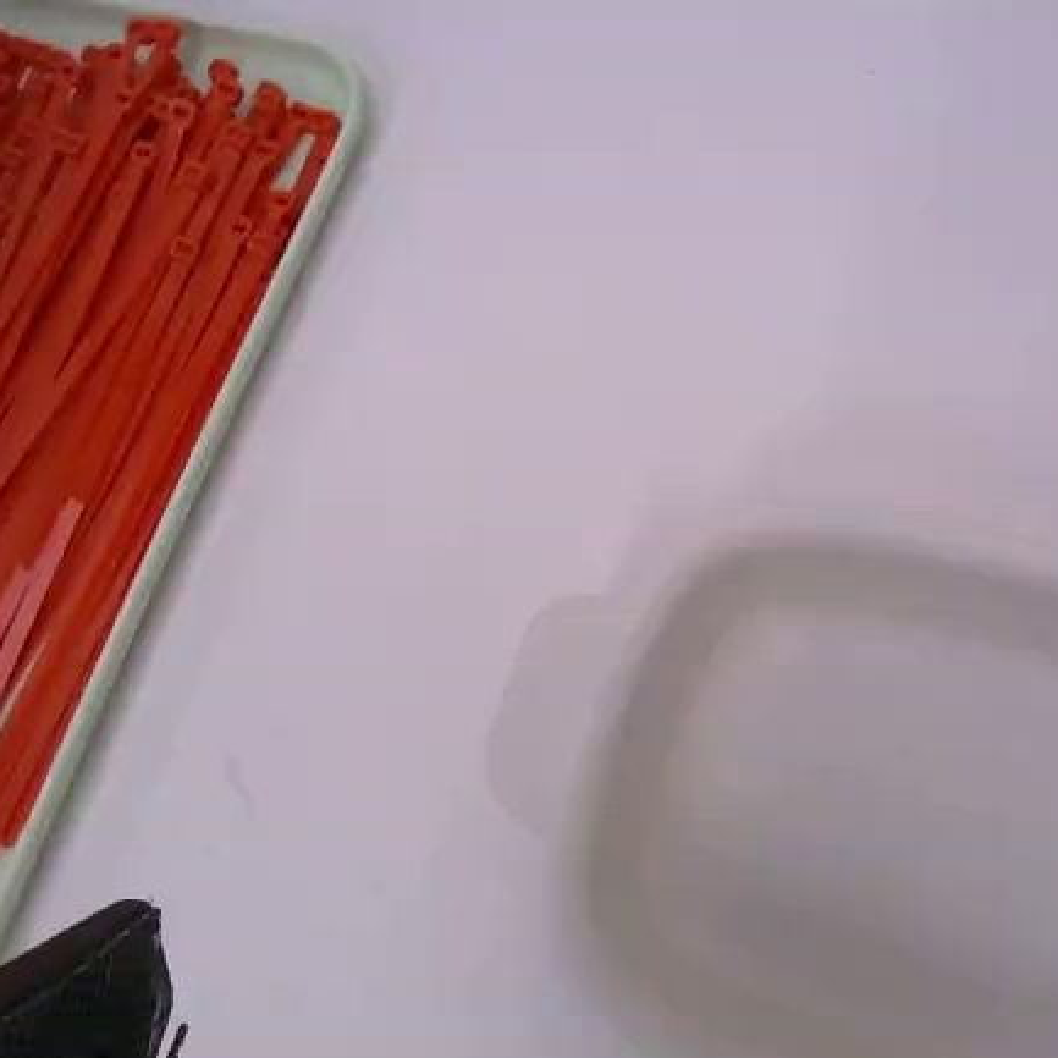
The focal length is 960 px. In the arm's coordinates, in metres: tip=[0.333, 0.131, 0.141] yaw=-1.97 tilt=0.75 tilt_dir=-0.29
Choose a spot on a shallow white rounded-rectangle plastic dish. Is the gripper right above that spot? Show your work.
Shallow white rounded-rectangle plastic dish: pixel (304, 67)
Going straight down, the gripper lands at: (702, 905)
Gap right in the picture ≈ -0.136 m
Gap up in the picture ≈ 0.294 m
Picture right, in the arm's axes = (cos(yaw), sin(yaw)) = (cos(-1.97), sin(-1.97)) = (-0.389, -0.921)
Picture up, in the arm's axes = (-sin(yaw), cos(yaw)) = (0.921, -0.389)
Move = gap right · picture right + gap up · picture up = -0.136 · (-0.389, -0.921) + 0.294 · (0.921, -0.389) = (0.324, 0.011) m
Goal = tip + move = (0.333, 0.131) + (0.324, 0.011) = (0.657, 0.142) m
Distance to move = √(0.324² + 0.011²) = 0.324 m
Lined up (within 0.02 m)? 0.324 ≥ 0.02, so no
